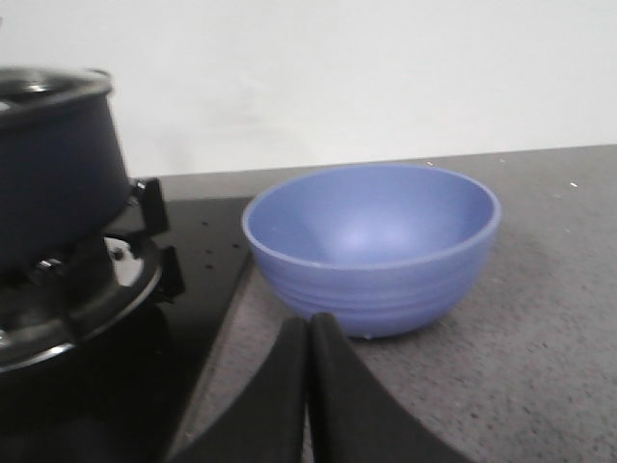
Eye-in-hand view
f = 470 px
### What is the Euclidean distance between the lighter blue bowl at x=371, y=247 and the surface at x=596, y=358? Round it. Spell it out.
fifteen centimetres

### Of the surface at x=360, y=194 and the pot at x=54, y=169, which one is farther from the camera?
the surface at x=360, y=194

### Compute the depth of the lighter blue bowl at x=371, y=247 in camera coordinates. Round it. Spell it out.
thirty-five centimetres

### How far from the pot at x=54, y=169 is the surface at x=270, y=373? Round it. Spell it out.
twenty-four centimetres

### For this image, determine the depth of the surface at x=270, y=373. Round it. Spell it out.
nine centimetres

